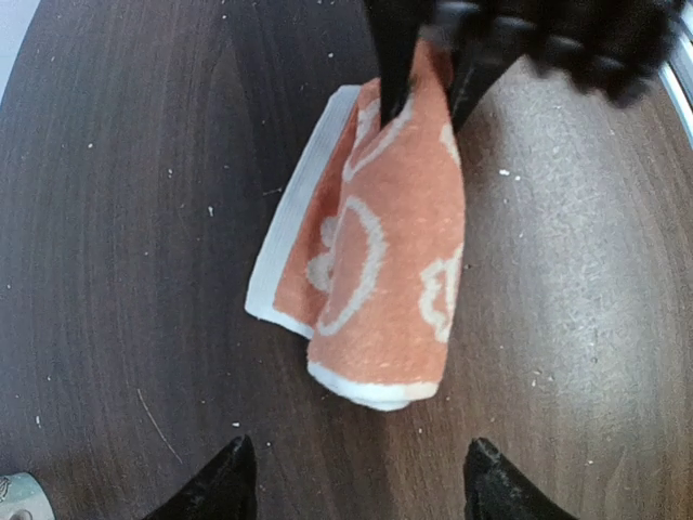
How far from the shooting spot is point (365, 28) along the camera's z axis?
191mm

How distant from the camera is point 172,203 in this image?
0.21 m

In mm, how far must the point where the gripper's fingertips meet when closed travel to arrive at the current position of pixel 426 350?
41

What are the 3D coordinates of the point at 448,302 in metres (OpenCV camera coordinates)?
(0.032, 0.011, 0.122)

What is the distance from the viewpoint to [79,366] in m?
0.22

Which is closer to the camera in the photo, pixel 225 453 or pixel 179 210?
pixel 225 453

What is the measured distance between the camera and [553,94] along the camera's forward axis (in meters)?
0.16

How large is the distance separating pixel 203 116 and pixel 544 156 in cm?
20.5

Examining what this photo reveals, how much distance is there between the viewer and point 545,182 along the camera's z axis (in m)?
0.16

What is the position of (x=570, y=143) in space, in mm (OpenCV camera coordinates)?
(110, -65, 158)

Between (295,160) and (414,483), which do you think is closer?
(414,483)

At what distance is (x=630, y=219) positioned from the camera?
0.482 feet

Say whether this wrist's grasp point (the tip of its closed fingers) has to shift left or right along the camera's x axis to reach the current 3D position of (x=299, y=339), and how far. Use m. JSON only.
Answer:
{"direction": "left", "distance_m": 0.029}

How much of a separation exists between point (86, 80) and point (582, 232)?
0.42 m

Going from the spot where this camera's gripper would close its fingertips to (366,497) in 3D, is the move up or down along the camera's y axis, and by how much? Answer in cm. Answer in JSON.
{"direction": "down", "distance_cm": 6.3}

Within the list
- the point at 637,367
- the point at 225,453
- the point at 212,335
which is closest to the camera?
the point at 225,453

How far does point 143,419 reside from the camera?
0.20 m

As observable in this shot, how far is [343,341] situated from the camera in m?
0.11

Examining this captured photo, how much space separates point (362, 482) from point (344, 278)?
0.11 meters

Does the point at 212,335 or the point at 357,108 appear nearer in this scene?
the point at 357,108

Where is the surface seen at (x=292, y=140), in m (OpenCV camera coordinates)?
(-0.035, -0.072, 0.192)

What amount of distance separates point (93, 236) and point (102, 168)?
0.179 ft

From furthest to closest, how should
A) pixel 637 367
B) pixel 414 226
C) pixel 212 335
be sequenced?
1. pixel 212 335
2. pixel 637 367
3. pixel 414 226

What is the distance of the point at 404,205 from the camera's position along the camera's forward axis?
11.2 cm

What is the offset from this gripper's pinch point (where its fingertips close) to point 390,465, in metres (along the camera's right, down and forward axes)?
(0.016, 0.042, 0.068)

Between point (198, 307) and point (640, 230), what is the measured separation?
0.24 m
